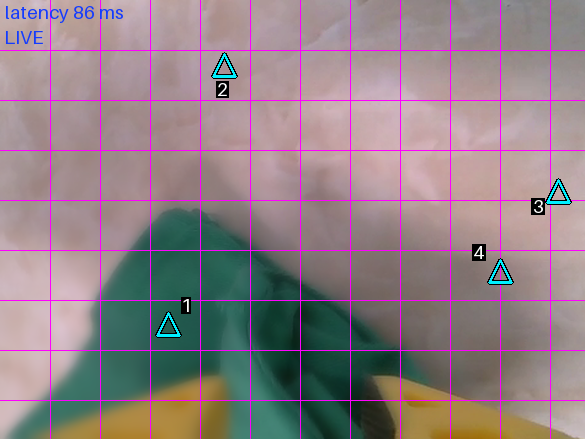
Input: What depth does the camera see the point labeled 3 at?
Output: I'd estimate 0.167 metres.
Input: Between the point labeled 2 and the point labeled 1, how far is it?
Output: The distance is about 0.138 metres.
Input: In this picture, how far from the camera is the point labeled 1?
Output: 0.252 metres from the camera.
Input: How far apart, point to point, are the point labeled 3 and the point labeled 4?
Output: Roughly 0.035 metres.
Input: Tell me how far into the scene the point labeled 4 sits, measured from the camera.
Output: It's about 0.180 metres away.
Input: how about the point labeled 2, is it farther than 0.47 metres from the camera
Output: no
